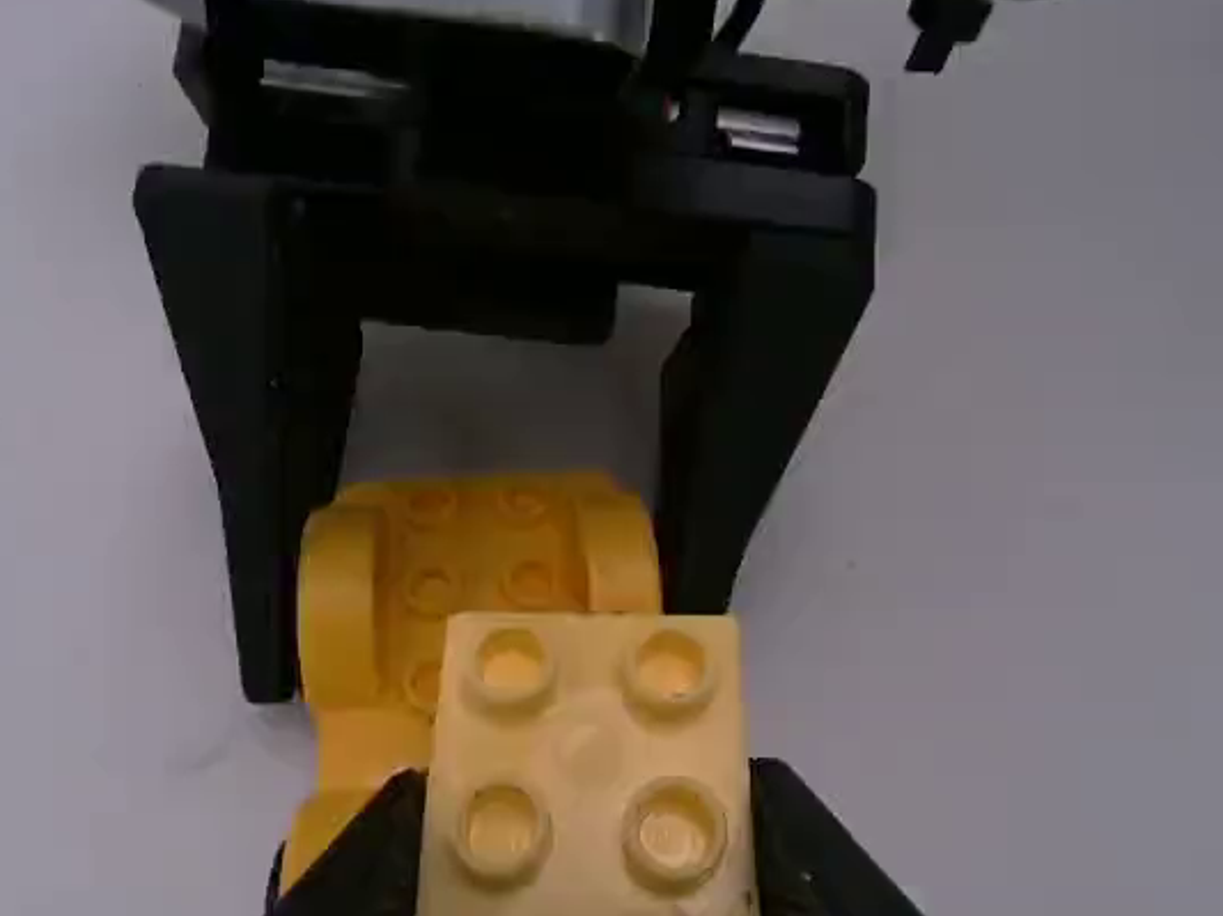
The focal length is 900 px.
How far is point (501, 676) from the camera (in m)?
0.094
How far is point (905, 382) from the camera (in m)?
0.206
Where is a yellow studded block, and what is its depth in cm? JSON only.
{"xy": [400, 556], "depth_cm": 14.3}
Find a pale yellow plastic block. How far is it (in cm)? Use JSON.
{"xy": [590, 855], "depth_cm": 8.3}
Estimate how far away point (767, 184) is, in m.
0.124
